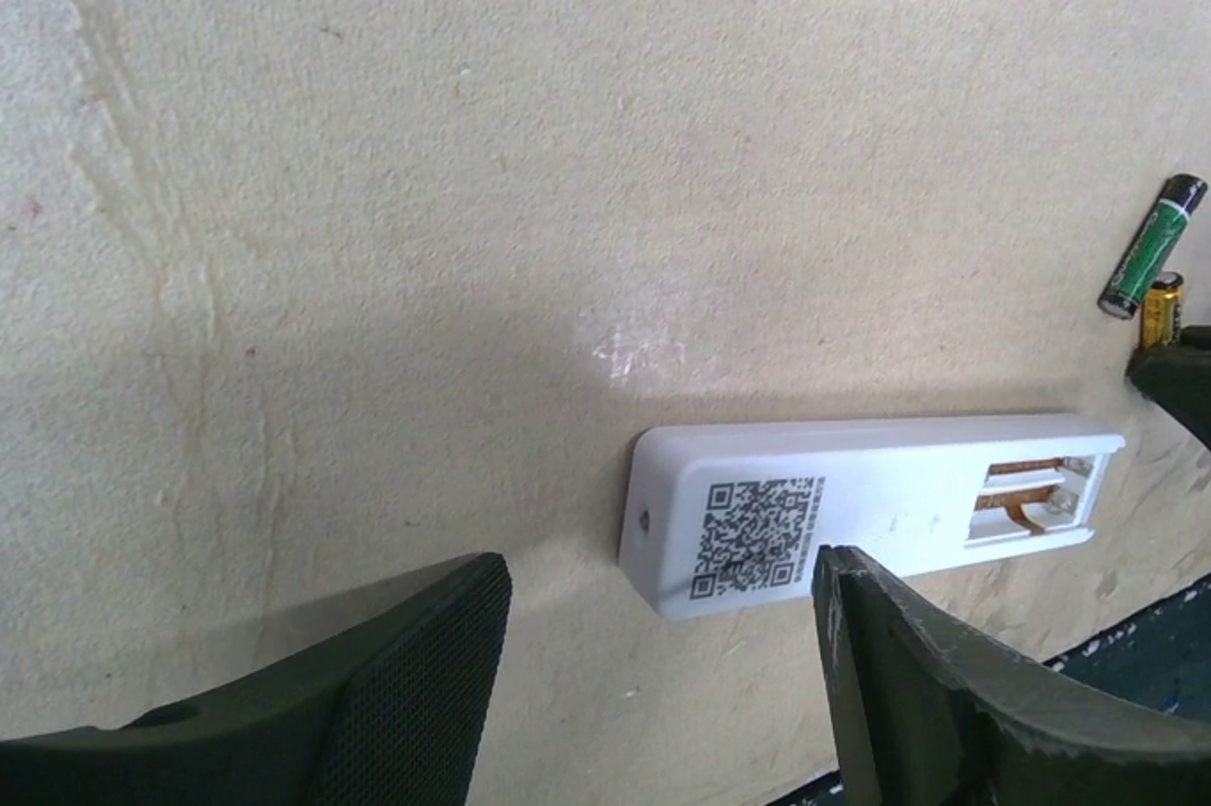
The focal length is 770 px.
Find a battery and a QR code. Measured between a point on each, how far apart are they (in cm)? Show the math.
Battery: pixel (1178, 203), depth ≈ 21.8 cm
QR code: pixel (759, 513), depth ≈ 15.3 cm
Offset across the image ≈ 15.0 cm
Depth offset = 21.8 − 15.3 = 6.5 cm
Straight-line distance = √(offset across the image² + depth offset²) = √(15.0² + 6.5²) = 16.3 cm
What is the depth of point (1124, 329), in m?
0.23
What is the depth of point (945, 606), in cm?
23.7
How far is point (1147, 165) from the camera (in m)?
0.21
